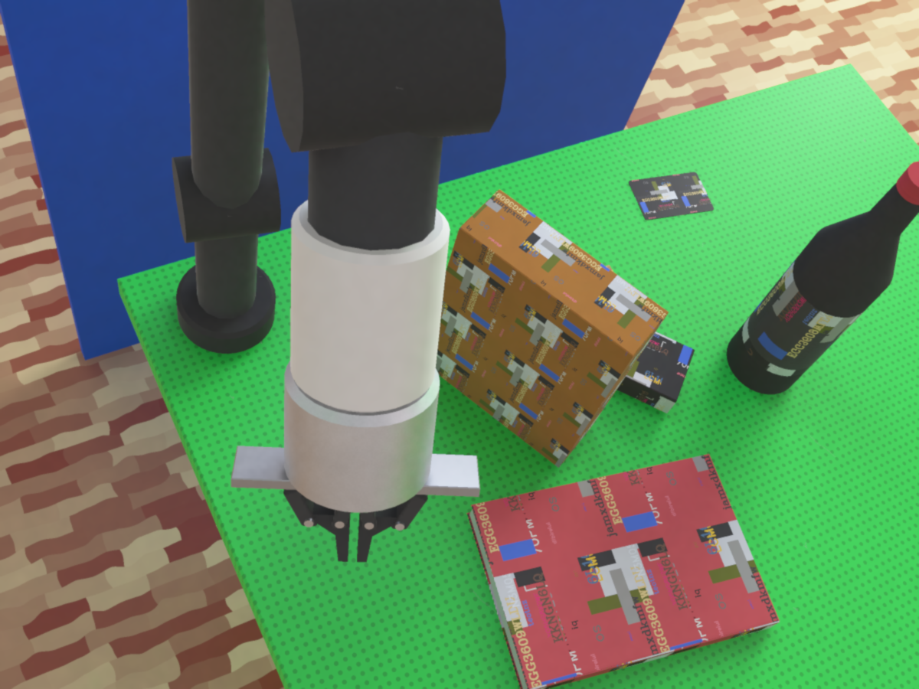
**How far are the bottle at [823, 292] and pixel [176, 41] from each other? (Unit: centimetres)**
74.6 centimeters

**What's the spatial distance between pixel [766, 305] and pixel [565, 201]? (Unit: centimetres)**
25.4 centimeters

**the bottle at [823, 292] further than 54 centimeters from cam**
Yep

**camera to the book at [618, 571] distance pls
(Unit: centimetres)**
92.5 centimeters

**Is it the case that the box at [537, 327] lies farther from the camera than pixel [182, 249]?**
Nope

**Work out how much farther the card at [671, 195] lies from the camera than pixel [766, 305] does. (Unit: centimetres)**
17.4 centimeters

